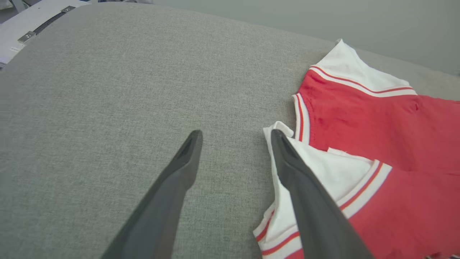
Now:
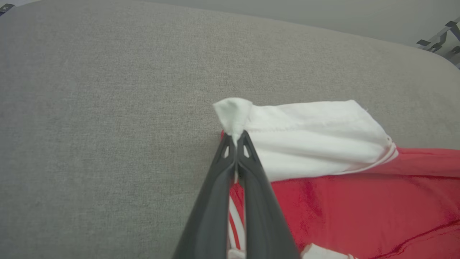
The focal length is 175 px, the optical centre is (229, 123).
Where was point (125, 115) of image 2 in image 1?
[174, 108]
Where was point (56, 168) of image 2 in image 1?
[104, 150]
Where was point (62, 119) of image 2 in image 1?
[115, 105]
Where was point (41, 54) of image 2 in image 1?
[102, 46]
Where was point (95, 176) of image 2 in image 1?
[140, 163]
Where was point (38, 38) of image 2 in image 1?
[100, 31]
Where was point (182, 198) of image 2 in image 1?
[222, 198]
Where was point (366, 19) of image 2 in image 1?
[405, 46]
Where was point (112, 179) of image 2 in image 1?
[156, 168]
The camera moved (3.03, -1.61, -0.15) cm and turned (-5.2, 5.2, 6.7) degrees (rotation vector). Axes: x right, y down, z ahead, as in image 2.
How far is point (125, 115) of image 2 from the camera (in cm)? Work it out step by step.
In image 1: (174, 108)
Lens distortion: small
With the camera's turn undone = (174, 108) rotated by (5.2, -5.2, -6.7) degrees = (153, 99)
Disparity in x = 153 − 125 = 28 px
Pixels from centre = 153 − 229 = -76 px
Depth = (focal length × move right − pixels from centre × move ahead) / disparity = (175 × 3.03 − (-76) × (-0.15)) / 28 = (530.25 − 11.4) / 28 = 518.85 / 28 = 18.5 cm
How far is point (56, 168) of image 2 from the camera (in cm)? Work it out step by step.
In image 1: (104, 150)
Lens distortion: too large to triangulate
Depth by eye ≈ 15.2 cm
